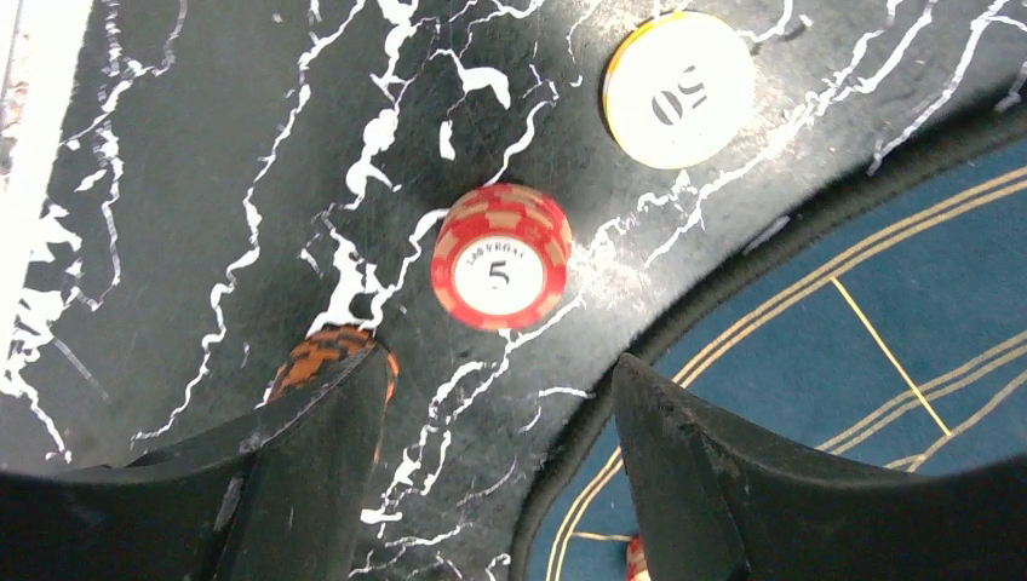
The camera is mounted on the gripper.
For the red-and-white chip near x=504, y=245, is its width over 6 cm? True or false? false
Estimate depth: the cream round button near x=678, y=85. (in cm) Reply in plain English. Measured from the camera, the cream round button near x=678, y=85 is 14.0 cm away.
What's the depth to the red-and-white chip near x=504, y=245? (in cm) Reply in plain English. The distance from the camera to the red-and-white chip near x=504, y=245 is 14.5 cm.
